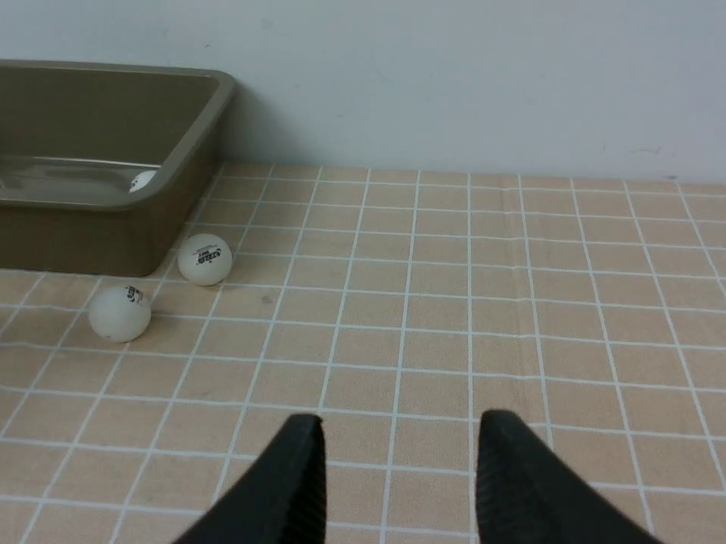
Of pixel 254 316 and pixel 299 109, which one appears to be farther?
pixel 299 109

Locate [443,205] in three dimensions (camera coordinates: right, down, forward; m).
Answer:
(0.073, -0.060, 0.617)

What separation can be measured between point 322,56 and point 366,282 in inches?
8.48

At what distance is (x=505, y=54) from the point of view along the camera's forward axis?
0.586 metres

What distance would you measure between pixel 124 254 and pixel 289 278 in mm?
124

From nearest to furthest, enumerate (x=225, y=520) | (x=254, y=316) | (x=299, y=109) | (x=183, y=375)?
(x=225, y=520) → (x=183, y=375) → (x=254, y=316) → (x=299, y=109)

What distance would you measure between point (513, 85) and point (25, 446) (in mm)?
469

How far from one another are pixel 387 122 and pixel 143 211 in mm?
253

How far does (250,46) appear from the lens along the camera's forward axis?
0.612 meters

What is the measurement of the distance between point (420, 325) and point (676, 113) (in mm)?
312

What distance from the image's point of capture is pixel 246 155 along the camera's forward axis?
26.99 inches

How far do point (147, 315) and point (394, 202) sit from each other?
0.812ft

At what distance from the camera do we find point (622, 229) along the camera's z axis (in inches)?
22.90

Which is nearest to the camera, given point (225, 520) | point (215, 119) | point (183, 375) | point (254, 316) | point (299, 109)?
point (225, 520)

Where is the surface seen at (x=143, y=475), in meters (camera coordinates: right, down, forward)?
(-0.128, 0.119, 0.402)

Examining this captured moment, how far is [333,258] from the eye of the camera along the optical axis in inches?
22.03

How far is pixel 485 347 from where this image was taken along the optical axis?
18.76 inches

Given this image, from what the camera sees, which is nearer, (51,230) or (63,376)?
(63,376)

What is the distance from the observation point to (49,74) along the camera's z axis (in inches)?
25.02

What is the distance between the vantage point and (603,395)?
1.443 ft

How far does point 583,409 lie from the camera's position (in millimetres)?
431

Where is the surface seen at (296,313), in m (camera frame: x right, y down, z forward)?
(-0.049, 0.031, 0.509)

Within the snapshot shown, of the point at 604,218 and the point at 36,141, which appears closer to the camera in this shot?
the point at 604,218
